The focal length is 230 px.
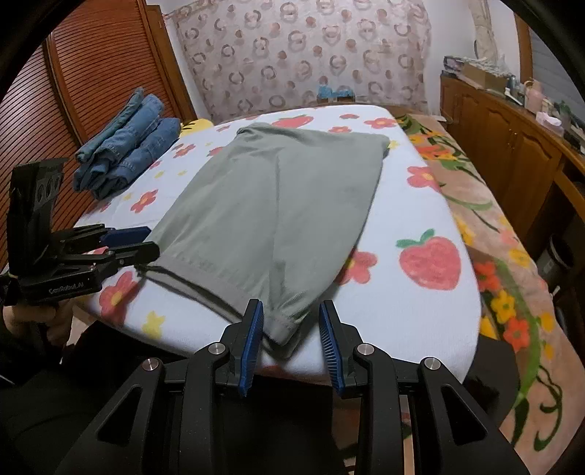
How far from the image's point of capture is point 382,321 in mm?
119

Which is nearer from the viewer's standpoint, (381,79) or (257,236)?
(257,236)

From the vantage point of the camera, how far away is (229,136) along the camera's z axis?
37.8cm

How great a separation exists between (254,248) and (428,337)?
0.135 meters

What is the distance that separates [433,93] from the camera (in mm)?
1405

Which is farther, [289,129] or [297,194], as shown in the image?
[289,129]

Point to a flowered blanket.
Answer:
(494, 256)

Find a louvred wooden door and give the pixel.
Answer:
(91, 73)

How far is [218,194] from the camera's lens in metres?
0.226

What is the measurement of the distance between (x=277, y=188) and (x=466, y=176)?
29.34 inches

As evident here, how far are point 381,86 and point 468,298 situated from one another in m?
2.151

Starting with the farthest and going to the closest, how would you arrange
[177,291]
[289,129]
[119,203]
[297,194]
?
[119,203]
[289,129]
[297,194]
[177,291]

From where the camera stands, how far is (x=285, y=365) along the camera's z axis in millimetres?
118

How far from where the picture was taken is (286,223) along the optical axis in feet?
0.588

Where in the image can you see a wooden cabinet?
[512, 146]

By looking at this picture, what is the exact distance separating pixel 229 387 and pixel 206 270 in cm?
11.5

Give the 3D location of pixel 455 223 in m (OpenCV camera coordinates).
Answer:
(0.134, -0.022, 0.153)

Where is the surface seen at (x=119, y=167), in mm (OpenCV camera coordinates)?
(-349, -169, 344)

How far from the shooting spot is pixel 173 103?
1101 millimetres

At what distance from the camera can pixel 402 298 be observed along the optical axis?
12.4cm
